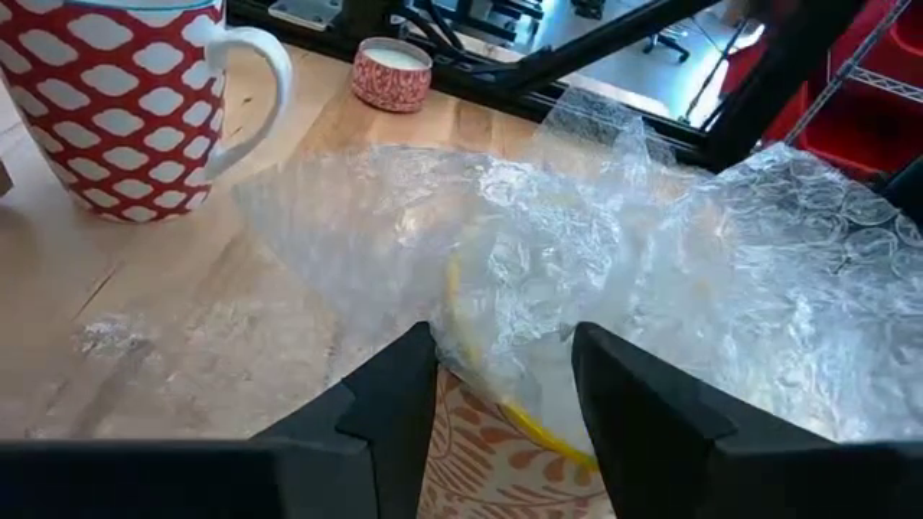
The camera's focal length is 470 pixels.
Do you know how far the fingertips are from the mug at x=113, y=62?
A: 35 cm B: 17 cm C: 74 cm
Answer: B
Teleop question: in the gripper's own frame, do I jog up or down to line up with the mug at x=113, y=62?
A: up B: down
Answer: A
